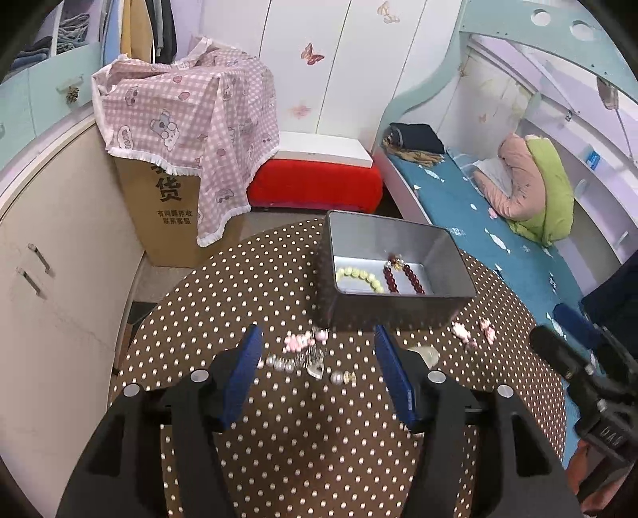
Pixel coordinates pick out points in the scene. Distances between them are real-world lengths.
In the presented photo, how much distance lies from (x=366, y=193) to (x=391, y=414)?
4.248 feet

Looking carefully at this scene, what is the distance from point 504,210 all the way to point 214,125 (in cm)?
142.3

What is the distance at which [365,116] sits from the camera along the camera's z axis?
1.295 metres

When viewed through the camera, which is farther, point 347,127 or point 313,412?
point 347,127

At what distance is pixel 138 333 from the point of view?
0.184m

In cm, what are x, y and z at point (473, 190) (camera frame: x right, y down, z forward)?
(92.1, -46.5, 123.1)

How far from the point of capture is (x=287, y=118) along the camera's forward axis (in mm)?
1258

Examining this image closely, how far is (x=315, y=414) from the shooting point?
0.583 feet

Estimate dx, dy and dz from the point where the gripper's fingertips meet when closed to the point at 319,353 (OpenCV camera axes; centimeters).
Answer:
(0.0, 4.3, 8.3)

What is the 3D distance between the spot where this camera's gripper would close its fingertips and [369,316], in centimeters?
8.9

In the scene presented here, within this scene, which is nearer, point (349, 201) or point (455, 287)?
point (455, 287)

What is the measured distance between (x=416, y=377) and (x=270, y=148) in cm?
122.6

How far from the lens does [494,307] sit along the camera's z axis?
289 mm

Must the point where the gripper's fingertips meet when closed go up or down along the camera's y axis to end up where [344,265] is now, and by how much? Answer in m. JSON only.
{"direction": "up", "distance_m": 0.036}

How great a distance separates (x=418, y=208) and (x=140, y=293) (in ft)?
4.386

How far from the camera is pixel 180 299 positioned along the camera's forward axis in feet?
0.722

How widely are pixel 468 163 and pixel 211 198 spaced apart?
159.4 cm

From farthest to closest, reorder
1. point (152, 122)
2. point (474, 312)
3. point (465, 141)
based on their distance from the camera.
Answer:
point (465, 141)
point (152, 122)
point (474, 312)

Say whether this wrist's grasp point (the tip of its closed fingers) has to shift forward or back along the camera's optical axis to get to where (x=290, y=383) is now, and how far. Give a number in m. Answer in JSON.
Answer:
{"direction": "forward", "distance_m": 0.062}

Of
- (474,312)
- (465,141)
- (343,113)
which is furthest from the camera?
(465,141)

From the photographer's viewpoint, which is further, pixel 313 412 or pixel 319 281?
pixel 319 281

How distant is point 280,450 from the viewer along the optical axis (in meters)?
0.153

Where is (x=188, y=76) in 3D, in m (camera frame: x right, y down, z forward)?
(-0.362, -0.525, 0.452)

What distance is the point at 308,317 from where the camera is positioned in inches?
9.28

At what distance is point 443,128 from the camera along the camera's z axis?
1346 millimetres

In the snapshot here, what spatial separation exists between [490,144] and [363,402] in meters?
2.080

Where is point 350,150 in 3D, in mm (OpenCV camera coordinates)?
(170, -658, 1268)
